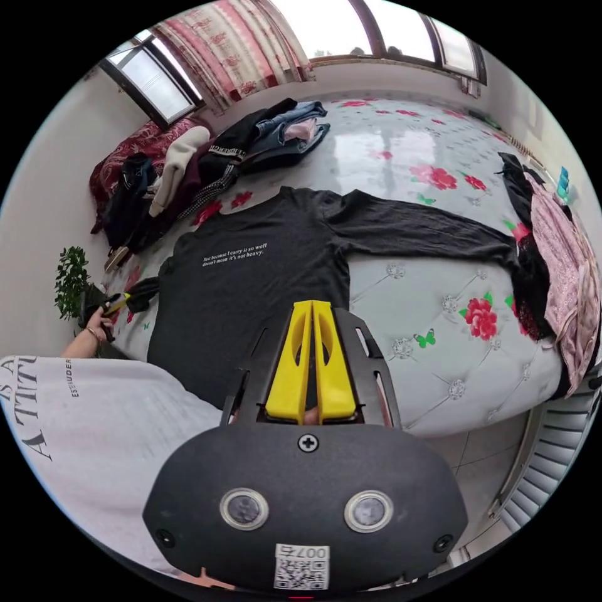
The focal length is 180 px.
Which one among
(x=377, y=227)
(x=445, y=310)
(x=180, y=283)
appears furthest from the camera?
(x=180, y=283)

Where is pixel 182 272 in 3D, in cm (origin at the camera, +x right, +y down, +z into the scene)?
(-35.6, -10.2, 44.4)

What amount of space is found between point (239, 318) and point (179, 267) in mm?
315

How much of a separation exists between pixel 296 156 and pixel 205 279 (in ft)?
1.538

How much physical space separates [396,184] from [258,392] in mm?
503

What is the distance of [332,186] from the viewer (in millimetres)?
388

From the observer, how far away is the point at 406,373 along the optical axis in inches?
8.82

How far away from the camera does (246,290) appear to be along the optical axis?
34.9cm

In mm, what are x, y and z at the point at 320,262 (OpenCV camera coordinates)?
(33, -82, 319)

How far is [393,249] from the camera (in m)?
0.284

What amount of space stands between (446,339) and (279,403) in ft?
0.940

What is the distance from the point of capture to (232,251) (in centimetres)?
40.2

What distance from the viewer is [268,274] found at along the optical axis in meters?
0.345

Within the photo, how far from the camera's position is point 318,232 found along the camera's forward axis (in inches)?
13.35

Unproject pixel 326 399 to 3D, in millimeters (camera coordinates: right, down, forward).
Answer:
(9, 36, 62)

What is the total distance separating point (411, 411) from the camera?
206mm

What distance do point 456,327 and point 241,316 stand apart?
1.276 feet

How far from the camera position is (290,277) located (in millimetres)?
327

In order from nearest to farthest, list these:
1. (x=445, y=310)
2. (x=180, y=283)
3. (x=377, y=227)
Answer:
(x=445, y=310), (x=377, y=227), (x=180, y=283)

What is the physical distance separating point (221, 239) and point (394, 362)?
0.493 m

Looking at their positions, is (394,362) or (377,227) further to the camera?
(377,227)

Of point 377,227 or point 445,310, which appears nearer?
point 445,310

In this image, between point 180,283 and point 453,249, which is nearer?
point 453,249
